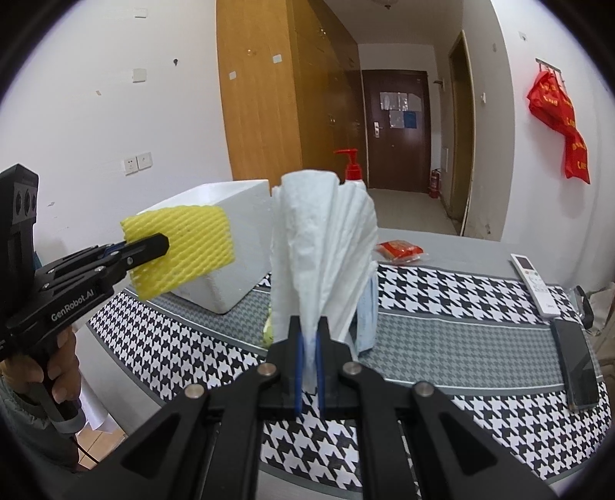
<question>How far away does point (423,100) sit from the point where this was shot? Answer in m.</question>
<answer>2.625 meters</answer>
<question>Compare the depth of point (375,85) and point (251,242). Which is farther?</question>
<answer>point (375,85)</answer>
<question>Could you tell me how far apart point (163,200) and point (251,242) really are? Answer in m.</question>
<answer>1.112 meters</answer>
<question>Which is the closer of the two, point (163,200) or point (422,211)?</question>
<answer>point (163,200)</answer>
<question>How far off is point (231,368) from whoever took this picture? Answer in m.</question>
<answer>0.251 meters</answer>
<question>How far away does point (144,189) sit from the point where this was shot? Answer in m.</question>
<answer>0.999 meters</answer>
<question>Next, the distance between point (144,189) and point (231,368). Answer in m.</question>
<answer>1.202 meters</answer>
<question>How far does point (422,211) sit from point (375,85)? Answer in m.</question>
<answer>2.125 meters</answer>
